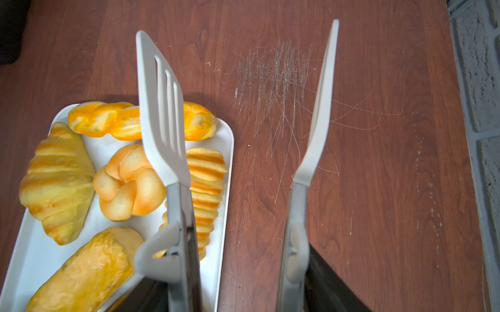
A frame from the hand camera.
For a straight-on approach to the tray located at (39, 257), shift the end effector 26.6 cm to the left and 12.9 cm down.
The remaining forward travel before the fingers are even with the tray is 8.4 cm.
